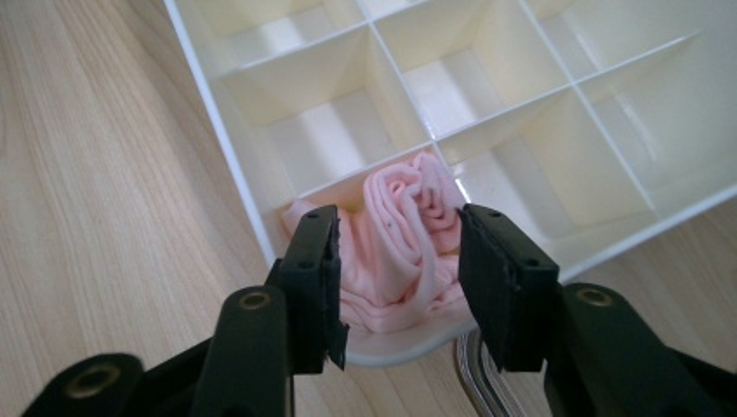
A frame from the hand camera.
distance camera pixel (642,127) 19.5 cm
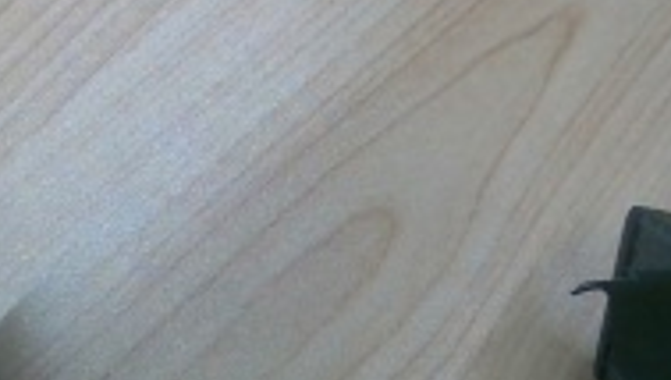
distance camera pixel (594,324) 10.8 cm
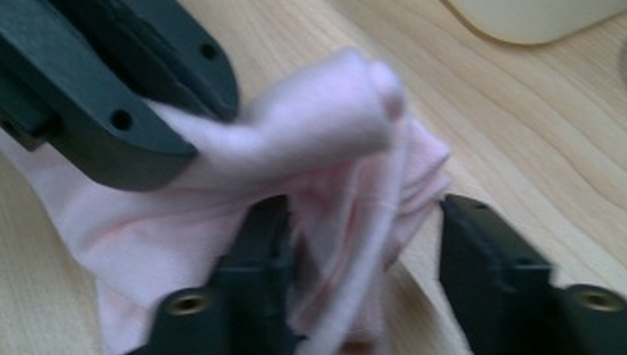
distance camera pixel (119,156) 6.5 cm
